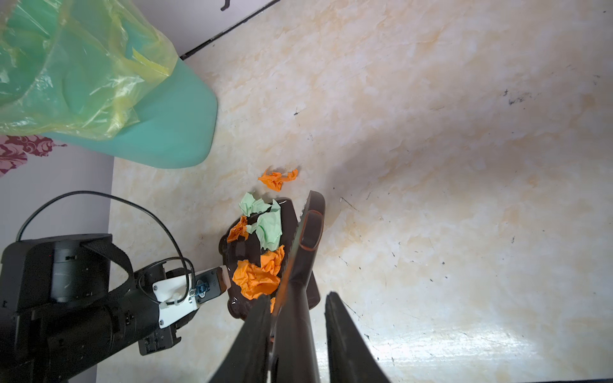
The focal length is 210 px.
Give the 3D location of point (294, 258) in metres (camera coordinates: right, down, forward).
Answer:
(-0.002, 0.042, 0.127)

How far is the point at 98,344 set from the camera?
0.724ft

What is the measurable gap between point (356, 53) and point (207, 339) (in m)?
0.55

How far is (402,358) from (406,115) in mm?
317

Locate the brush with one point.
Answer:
(310, 228)

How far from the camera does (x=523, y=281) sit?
0.25 m

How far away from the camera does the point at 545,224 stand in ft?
0.83

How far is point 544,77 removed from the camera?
0.938 ft

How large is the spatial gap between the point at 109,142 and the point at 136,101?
3.57 inches

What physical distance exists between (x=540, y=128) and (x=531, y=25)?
14.9cm

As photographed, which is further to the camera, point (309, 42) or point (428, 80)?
point (309, 42)

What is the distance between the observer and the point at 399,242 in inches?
11.92

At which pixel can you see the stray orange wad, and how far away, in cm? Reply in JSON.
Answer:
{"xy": [277, 177], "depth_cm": 38.3}

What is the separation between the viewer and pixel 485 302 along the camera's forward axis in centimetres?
25.6

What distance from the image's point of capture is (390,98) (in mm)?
355

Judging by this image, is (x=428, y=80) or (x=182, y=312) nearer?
(x=182, y=312)

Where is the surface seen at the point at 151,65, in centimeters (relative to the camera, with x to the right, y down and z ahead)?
(-20.0, -15.0, 29.5)

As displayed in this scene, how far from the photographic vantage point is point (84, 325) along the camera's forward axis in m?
0.21

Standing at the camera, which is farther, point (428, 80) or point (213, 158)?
point (213, 158)
